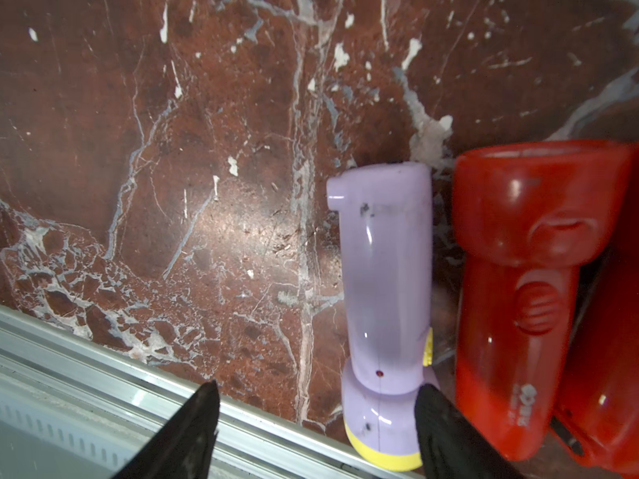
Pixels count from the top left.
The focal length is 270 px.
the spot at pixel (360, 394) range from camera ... 12.0 centimeters
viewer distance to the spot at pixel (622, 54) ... 9.9 centimeters
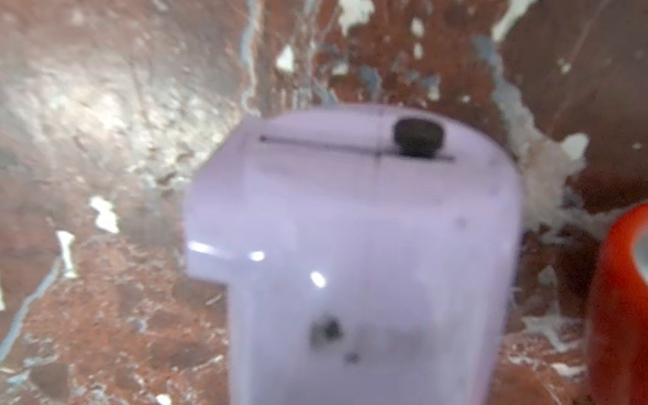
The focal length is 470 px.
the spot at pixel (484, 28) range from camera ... 8.2 centimeters
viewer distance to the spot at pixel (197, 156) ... 9.7 centimeters
